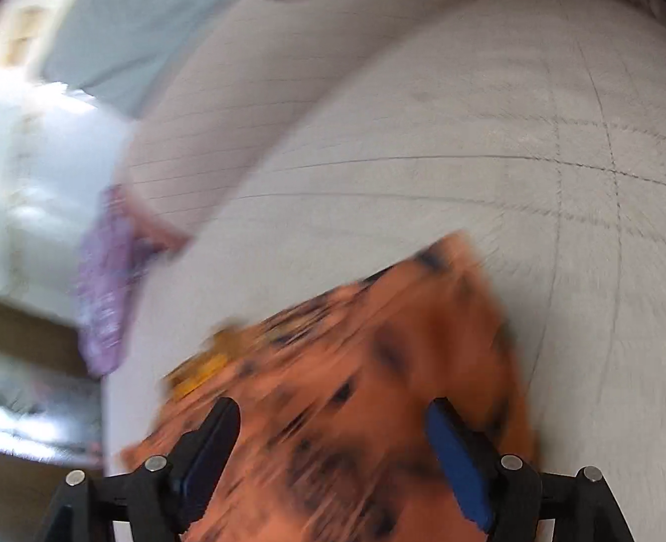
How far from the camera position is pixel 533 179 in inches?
5.78

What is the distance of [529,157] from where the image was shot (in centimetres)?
15.3

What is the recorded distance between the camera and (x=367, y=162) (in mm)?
261

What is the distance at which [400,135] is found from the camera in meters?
0.245

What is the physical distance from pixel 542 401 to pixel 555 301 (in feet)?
0.155

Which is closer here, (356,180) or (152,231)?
(356,180)

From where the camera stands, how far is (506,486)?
0.179 feet

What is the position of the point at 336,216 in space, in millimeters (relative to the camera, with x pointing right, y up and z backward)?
(3, 46, -259)

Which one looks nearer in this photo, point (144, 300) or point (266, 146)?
point (266, 146)

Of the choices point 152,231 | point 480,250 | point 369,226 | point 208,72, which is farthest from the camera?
point 152,231

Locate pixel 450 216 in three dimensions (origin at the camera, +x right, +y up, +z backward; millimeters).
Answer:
(73, 35, -180)

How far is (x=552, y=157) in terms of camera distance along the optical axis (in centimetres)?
14.1

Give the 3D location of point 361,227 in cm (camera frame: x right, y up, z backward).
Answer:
(2.1, 3.3, -23.2)

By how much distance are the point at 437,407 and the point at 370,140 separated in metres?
0.246

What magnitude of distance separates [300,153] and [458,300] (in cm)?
30.0

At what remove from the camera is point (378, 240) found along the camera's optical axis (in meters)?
0.214

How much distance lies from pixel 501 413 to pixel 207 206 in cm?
54.0

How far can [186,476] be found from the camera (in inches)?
2.40

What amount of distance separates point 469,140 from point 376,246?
10.5 cm

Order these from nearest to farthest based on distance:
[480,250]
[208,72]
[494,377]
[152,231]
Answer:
[494,377], [480,250], [208,72], [152,231]

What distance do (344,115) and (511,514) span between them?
1.213ft

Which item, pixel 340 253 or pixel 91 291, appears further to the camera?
pixel 91 291

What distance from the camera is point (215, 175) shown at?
48.5cm
